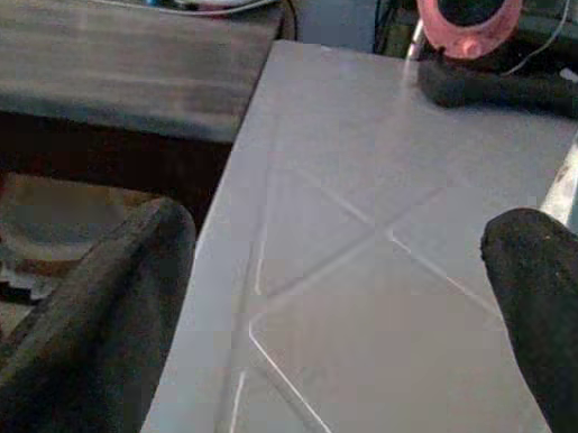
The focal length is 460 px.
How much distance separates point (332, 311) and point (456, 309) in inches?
2.18

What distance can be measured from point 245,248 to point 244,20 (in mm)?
544

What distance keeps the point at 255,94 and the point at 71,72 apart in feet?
0.56

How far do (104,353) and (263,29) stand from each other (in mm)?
641

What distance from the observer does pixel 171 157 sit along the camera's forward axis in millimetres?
353

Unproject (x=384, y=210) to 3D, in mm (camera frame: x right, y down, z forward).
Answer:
(55, -4, 261)

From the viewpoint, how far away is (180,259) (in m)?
0.09

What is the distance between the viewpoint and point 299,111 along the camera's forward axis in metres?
0.39

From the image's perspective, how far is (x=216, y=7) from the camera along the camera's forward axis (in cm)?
65.1

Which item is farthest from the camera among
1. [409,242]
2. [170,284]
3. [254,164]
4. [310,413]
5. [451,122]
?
[451,122]

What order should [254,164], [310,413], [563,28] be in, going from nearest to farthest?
[310,413], [254,164], [563,28]

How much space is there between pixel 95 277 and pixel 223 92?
365 mm

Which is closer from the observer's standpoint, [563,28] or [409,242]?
[409,242]

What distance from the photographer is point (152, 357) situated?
7.8 centimetres

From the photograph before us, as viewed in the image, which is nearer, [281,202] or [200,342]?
[200,342]

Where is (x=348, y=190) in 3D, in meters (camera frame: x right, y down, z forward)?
(0.036, -0.016, 0.278)

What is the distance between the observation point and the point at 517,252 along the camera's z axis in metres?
0.09

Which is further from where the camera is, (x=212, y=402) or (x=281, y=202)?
(x=281, y=202)

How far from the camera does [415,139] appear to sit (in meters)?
0.36

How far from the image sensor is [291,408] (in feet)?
0.50

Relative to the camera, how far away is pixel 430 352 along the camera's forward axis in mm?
175

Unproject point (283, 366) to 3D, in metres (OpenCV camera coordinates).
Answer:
(-0.002, 0.054, 0.166)

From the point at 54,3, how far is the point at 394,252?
64.9 centimetres
